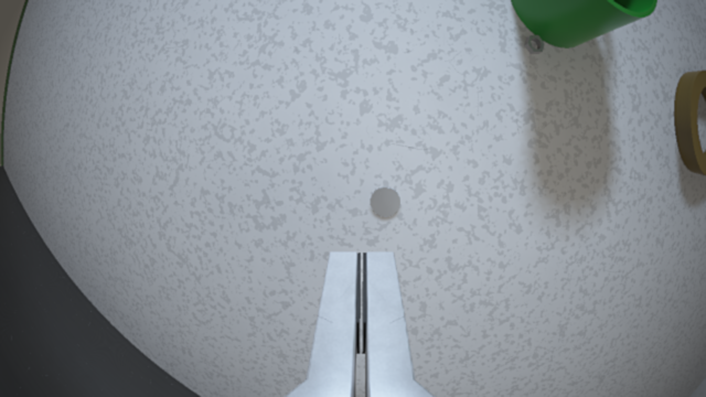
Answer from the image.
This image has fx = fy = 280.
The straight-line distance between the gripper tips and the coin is 10.8 centimeters.
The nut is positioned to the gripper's right.
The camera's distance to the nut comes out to 15.2 centimeters.
